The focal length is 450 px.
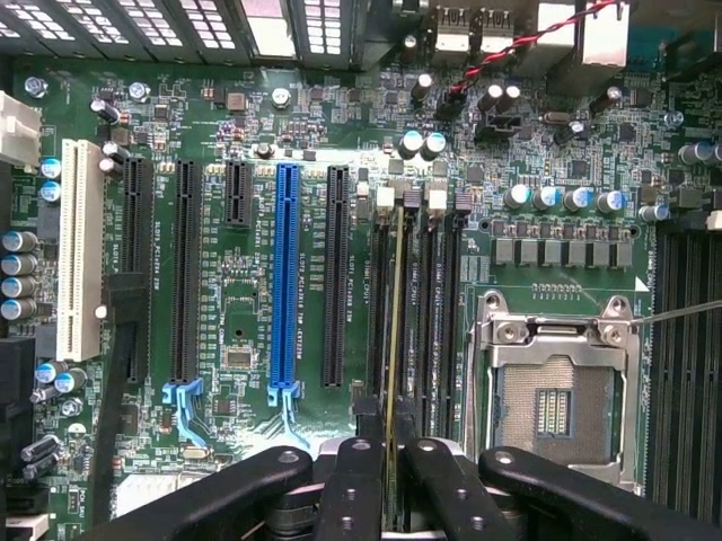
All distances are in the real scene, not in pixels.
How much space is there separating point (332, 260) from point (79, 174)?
103 millimetres

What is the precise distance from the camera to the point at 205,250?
0.612 feet

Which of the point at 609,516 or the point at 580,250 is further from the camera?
the point at 580,250

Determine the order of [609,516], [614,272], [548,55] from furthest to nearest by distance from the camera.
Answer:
[614,272]
[548,55]
[609,516]

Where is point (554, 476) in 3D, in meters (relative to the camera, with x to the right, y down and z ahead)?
(0.041, 0.042, 0.092)

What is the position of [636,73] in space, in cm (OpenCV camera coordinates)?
(12.2, -8.9, 19.4)

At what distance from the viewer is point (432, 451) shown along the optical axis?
108mm

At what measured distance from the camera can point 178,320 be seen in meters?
0.181

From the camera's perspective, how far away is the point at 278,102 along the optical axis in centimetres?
18.5

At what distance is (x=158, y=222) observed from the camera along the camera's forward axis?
7.29 inches

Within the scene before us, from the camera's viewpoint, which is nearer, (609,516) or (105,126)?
(609,516)

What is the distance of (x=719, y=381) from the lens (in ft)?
0.638

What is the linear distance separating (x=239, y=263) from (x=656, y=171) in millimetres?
186

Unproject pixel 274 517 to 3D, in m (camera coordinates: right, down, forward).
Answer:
(-0.018, 0.051, 0.093)

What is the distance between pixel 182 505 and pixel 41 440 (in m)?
0.143

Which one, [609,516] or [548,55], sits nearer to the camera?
[609,516]

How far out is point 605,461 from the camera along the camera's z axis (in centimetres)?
19.1

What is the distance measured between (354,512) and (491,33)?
178 mm

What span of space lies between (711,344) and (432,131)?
155 millimetres

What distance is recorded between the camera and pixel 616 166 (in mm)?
194

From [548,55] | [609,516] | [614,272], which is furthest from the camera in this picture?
[614,272]

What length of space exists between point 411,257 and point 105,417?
0.451 feet

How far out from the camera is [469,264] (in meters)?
0.191
